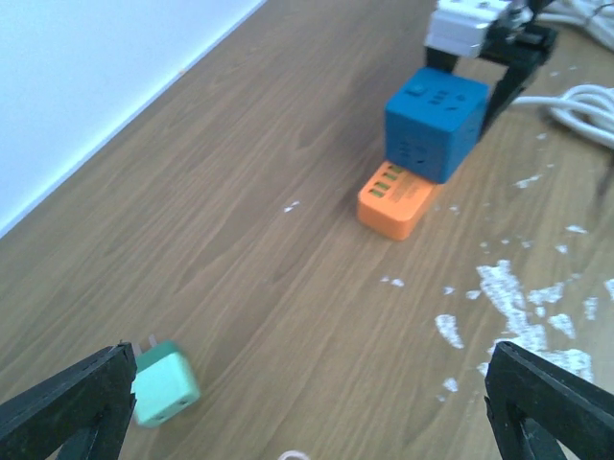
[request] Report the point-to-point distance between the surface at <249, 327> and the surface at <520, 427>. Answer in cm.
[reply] 24.0 cm
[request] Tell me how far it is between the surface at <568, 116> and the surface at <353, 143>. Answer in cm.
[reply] 20.7 cm
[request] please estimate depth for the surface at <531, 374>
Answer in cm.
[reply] 7.6 cm
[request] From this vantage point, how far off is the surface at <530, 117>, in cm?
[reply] 38.5 cm
